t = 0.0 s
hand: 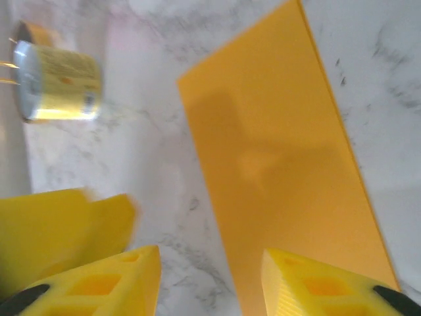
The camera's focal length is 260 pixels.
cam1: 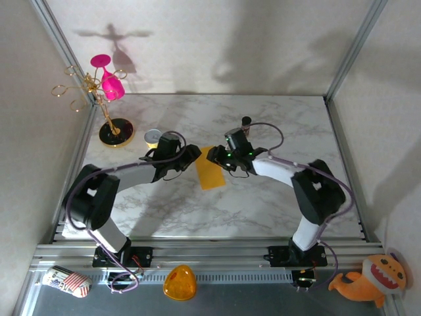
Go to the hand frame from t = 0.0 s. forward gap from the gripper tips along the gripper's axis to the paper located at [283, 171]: 0.064 m
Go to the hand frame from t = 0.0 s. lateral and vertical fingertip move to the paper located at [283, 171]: 0.041 m right, 0.003 m up
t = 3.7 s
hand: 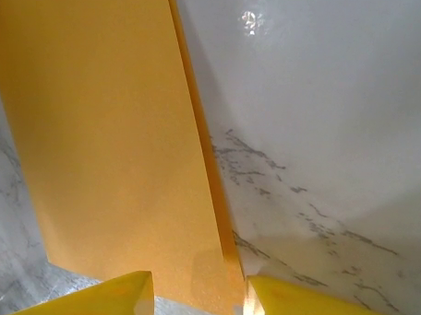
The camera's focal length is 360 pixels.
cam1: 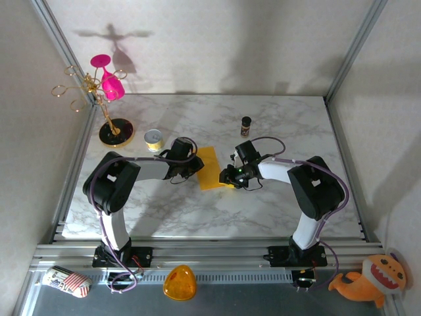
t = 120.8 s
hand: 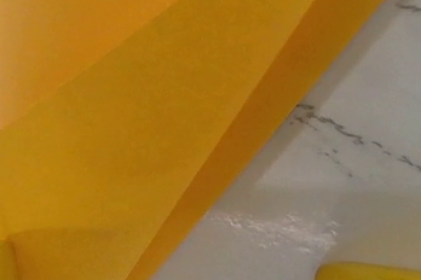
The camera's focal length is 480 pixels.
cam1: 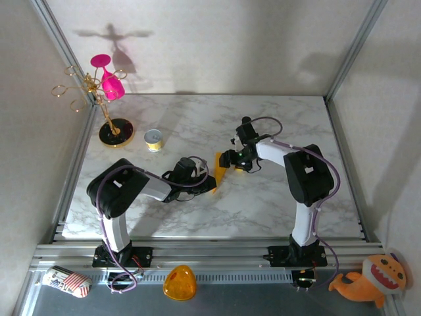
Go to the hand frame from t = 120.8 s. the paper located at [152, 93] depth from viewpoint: 0.080 m
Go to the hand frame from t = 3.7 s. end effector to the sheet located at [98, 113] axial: 0.032 m
